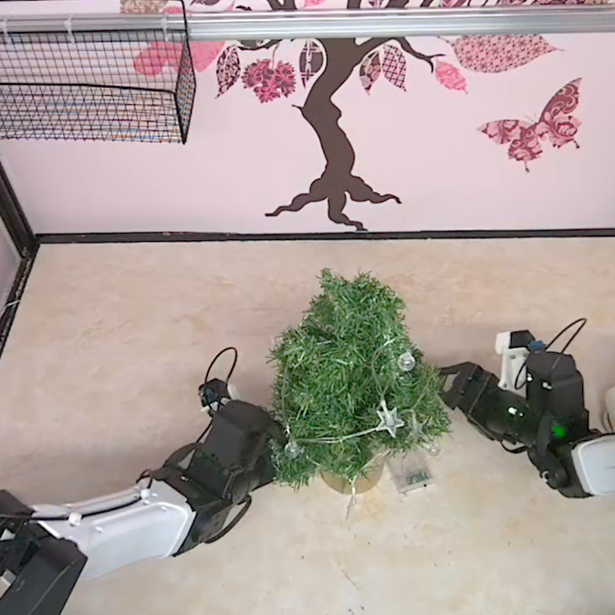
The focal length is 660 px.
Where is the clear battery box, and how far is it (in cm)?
(414, 474), 93.0 cm
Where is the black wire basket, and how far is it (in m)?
(138, 88), 0.817 m
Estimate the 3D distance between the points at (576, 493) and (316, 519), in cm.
34.6
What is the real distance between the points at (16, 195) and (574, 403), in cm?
99.1
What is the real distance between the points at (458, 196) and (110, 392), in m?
0.71
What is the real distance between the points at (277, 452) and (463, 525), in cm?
31.0
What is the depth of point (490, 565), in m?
0.86
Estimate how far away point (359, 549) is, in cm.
87.3
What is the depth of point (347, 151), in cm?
116.1
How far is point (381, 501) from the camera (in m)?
0.92
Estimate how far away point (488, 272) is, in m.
1.19
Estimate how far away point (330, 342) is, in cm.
71.3
